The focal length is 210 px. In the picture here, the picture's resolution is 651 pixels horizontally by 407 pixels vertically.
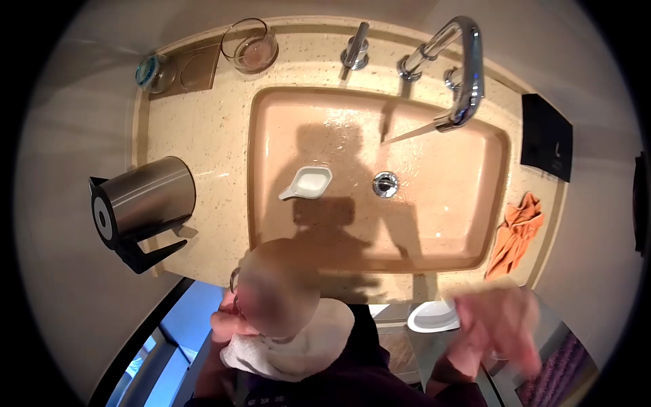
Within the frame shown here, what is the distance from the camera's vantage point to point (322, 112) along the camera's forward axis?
17.02 inches

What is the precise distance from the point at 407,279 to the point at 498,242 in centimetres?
26.7

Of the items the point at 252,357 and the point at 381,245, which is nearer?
the point at 252,357

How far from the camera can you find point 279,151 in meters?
0.453

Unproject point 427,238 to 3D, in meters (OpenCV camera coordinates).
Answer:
(0.259, 0.092, 0.517)

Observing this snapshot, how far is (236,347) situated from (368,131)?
1.530 ft

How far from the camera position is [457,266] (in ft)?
1.567

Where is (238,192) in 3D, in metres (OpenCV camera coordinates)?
(-0.178, -0.022, 0.369)

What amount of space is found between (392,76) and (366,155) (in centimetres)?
19.1

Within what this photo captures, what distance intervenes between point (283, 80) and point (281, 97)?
10.6 centimetres

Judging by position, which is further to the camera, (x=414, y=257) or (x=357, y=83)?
(x=414, y=257)

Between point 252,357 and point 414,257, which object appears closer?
point 252,357

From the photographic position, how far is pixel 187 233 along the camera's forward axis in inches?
15.44

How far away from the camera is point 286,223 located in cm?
49.3

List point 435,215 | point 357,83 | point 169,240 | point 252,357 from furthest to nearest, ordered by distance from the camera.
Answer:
point 435,215 > point 169,240 > point 357,83 > point 252,357

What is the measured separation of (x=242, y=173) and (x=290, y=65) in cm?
21.8

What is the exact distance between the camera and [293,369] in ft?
0.562

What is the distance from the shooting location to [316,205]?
0.488 m

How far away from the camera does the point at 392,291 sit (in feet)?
1.402

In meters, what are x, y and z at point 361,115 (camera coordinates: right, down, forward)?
(0.064, -0.198, 0.431)

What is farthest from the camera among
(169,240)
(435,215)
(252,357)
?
(435,215)

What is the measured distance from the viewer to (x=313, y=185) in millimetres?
460

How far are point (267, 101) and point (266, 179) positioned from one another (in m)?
0.182
